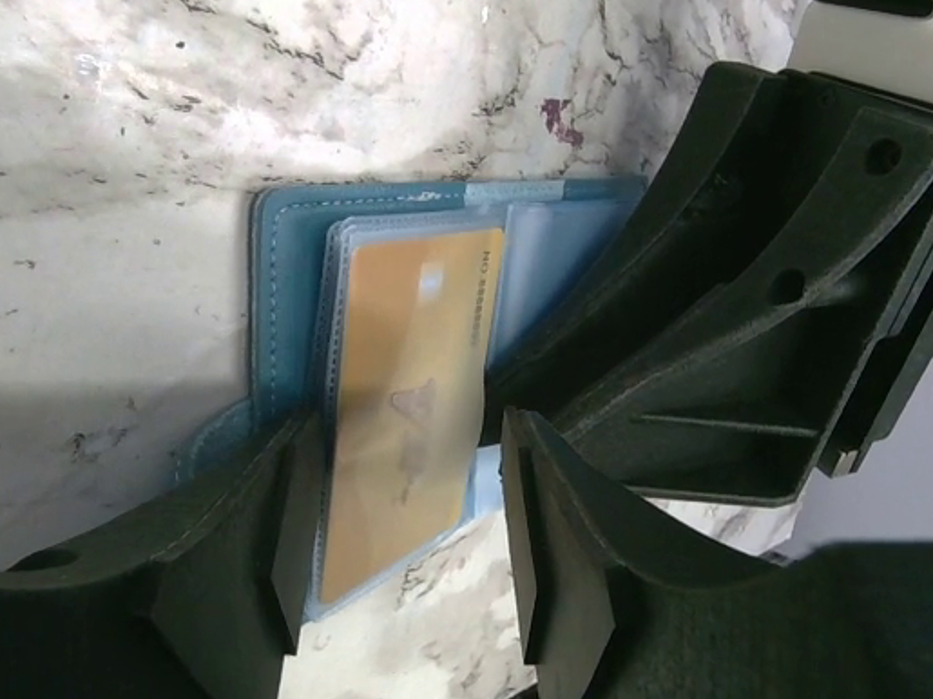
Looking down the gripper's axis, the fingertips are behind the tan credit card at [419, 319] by 2.6 centimeters.
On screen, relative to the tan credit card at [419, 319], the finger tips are lower.
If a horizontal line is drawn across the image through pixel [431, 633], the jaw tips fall above it.
